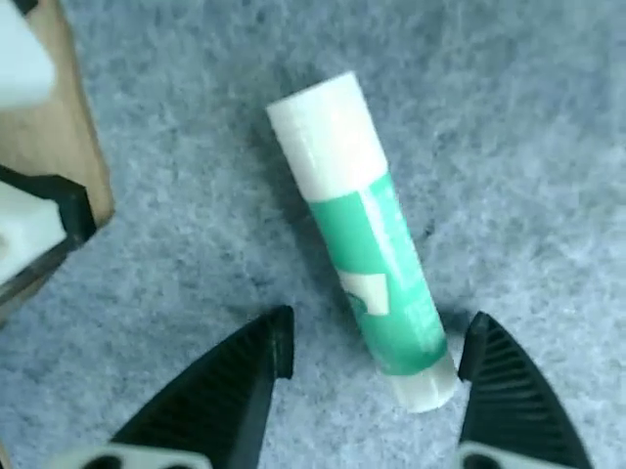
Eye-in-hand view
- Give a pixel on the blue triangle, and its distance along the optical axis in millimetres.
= no blue triangle in view
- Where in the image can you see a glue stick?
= <364, 244>
